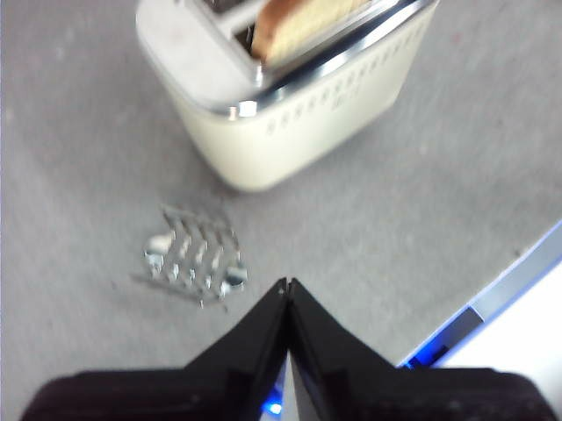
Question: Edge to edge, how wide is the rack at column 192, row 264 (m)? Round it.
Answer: 0.12 meters

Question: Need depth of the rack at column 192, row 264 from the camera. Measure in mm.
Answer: 439 millimeters

